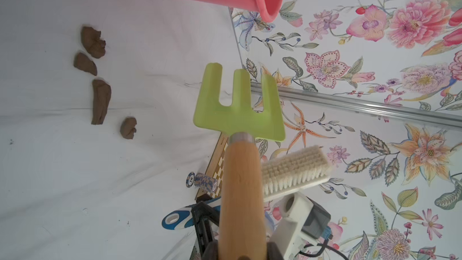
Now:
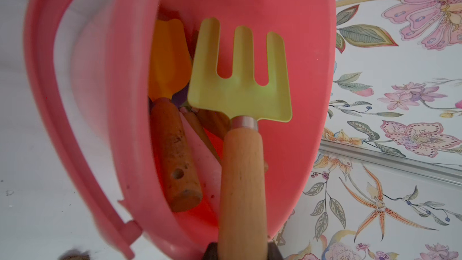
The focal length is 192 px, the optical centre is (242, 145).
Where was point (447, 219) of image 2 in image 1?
[340, 130]
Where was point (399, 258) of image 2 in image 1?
hidden
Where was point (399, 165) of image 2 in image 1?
[313, 98]
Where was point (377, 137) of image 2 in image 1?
[301, 73]
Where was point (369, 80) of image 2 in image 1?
[301, 10]
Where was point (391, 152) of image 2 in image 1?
[309, 88]
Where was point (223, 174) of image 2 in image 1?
moved
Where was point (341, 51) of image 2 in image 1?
out of view
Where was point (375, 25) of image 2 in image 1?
out of view
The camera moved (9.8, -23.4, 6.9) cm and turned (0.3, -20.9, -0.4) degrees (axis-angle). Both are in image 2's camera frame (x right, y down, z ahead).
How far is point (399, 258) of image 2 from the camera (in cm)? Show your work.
Match in image 1: hidden, so can't triangulate
Depth ≈ 53.1 cm
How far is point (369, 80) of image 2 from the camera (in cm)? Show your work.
Match in image 1: (301, 10)
Lens distortion: small, but non-square pixels can throw off triangulation
Depth ≈ 37.7 cm
